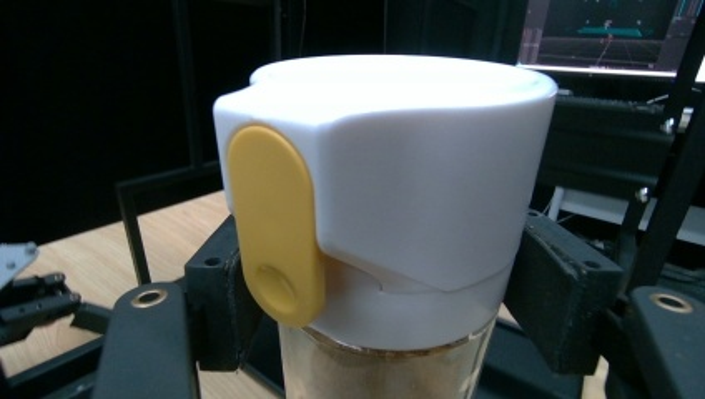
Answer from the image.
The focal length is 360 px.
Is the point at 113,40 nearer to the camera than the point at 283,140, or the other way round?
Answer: The point at 283,140.
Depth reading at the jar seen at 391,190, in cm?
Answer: Approx. 5.5 centimetres.
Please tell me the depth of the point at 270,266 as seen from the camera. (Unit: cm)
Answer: Approx. 6.4 centimetres.
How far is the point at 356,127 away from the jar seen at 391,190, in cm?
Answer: Approx. 1.1 centimetres.
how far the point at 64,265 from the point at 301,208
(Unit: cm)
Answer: Approx. 46.3 centimetres.
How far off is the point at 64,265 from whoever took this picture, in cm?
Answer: Approx. 39.4 centimetres.
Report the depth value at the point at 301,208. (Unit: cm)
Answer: Approx. 5.6 centimetres.
